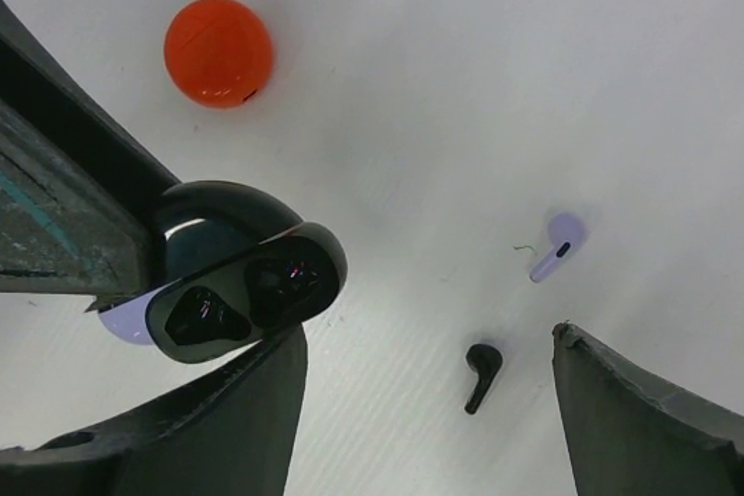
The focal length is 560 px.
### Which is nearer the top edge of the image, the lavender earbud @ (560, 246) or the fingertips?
the lavender earbud @ (560, 246)

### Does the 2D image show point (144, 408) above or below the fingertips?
below

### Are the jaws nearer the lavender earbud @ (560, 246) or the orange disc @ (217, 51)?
the lavender earbud

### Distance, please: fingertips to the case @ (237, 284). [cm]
5.5 centimeters

